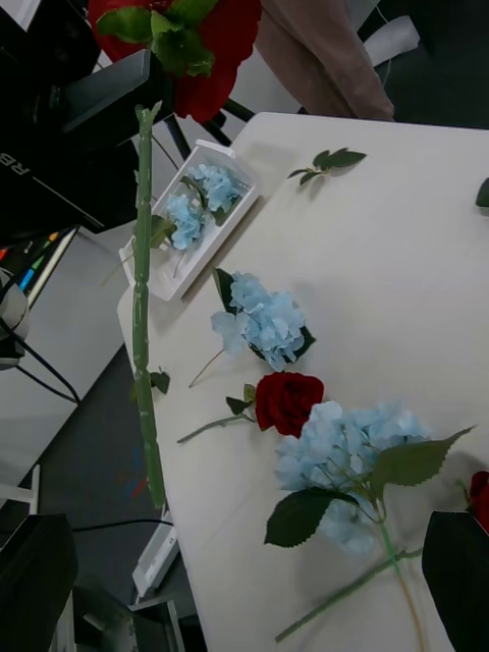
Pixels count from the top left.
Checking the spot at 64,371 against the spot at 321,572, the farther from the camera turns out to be the spot at 64,371.
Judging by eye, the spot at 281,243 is 75.9 cm from the camera.
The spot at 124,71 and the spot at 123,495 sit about 225.6 cm from each other.
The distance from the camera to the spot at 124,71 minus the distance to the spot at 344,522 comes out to -25.1 cm.
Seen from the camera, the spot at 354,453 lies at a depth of 37.9 cm.
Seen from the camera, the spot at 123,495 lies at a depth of 211.7 cm.
